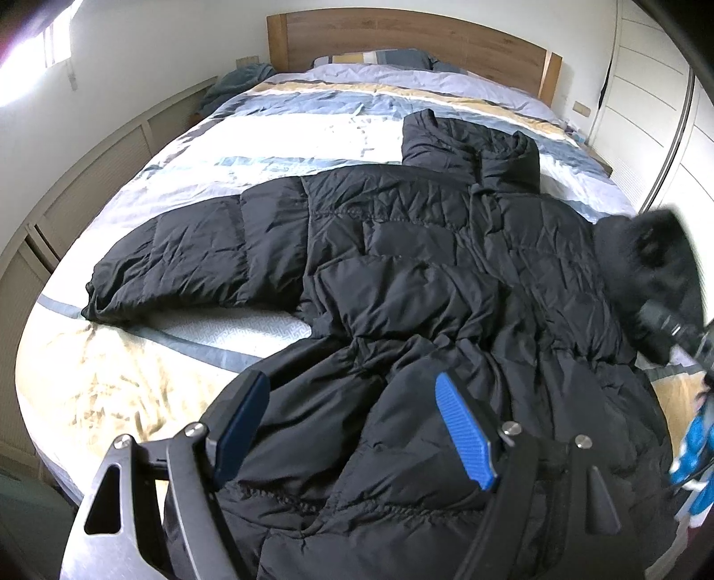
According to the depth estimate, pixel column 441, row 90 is 40 inches from the camera.
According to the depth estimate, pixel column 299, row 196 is 14 inches from the camera.
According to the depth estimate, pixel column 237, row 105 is 32 inches from the camera.
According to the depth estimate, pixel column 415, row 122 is 18 inches from the camera.
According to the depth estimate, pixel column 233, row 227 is 12 inches from the camera.
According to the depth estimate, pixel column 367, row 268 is 10 inches from the camera.
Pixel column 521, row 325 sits 9 inches from the camera.
